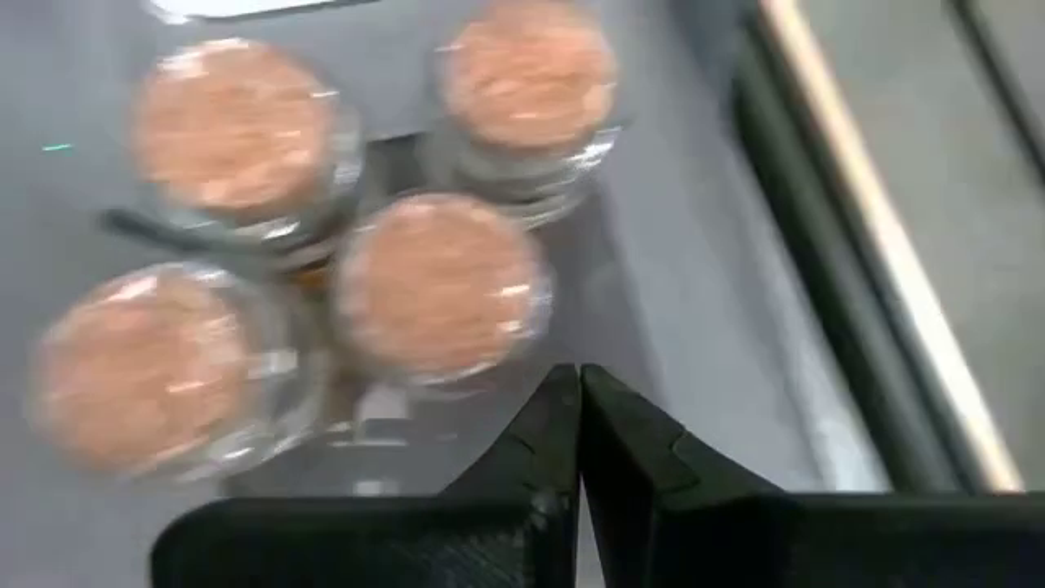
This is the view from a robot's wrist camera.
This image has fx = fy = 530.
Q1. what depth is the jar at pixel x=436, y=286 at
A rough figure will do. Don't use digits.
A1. eighty-eight millimetres

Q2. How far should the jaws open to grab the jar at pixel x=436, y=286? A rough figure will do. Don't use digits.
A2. thirty-six millimetres

